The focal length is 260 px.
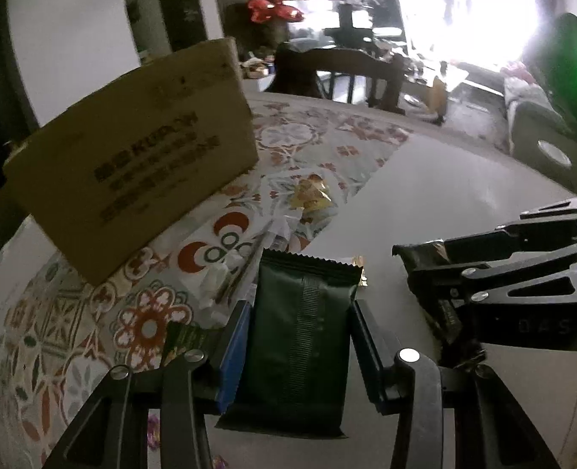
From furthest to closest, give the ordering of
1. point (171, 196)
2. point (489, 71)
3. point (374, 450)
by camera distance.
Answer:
point (489, 71)
point (171, 196)
point (374, 450)

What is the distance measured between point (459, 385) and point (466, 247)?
106mm

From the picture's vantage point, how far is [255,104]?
452 millimetres

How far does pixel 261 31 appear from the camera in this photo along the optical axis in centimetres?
207.5

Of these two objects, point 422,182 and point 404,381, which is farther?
point 422,182

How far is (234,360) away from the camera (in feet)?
0.279

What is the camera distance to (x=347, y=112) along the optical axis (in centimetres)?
37.4

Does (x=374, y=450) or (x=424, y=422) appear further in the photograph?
(x=374, y=450)

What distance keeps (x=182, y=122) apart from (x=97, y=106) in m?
0.080

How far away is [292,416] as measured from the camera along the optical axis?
0.086 m

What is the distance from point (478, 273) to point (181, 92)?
240 mm

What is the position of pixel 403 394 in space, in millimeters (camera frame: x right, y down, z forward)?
(35, 49, 64)

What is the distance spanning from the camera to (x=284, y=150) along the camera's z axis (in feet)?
1.017

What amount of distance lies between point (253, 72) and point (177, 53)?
7.218 feet

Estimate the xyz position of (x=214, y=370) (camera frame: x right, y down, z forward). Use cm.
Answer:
(-2.4, 4.4, 7.4)

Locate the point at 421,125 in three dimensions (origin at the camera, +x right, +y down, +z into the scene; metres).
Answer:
(0.192, -0.161, 0.321)

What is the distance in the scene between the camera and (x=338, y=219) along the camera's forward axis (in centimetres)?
21.7

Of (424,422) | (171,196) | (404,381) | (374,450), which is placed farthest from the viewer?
(171,196)

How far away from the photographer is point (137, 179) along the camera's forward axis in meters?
0.194

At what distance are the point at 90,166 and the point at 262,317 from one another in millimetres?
174

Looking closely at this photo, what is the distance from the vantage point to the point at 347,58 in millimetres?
500

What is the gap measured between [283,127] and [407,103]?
4.774 ft
